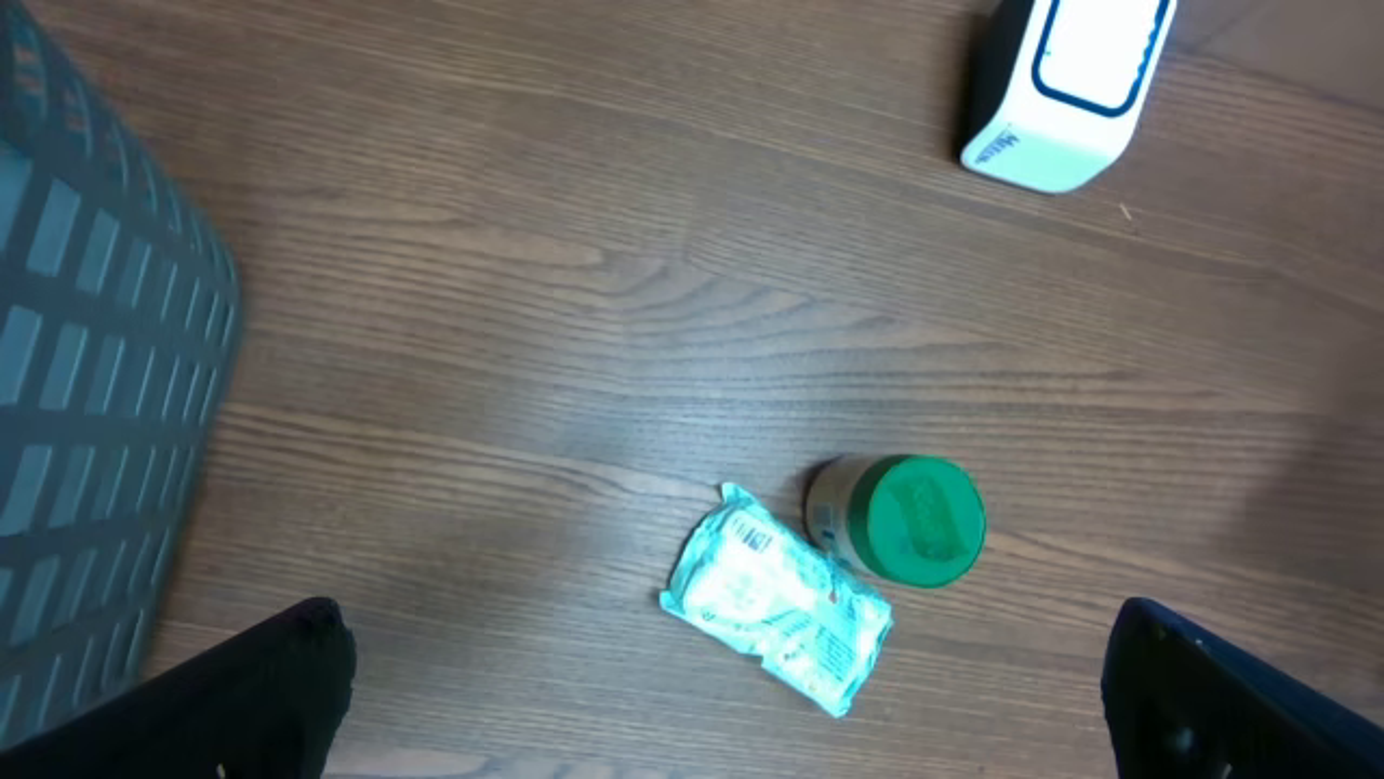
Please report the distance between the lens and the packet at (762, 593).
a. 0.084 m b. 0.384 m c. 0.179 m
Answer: b. 0.384 m
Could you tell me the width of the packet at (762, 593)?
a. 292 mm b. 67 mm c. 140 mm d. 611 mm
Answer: b. 67 mm
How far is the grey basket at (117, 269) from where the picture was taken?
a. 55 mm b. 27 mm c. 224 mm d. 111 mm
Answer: c. 224 mm
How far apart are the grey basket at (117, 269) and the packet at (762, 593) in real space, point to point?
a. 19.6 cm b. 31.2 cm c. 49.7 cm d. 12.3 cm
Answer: b. 31.2 cm
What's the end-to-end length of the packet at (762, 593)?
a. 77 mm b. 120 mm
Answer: b. 120 mm
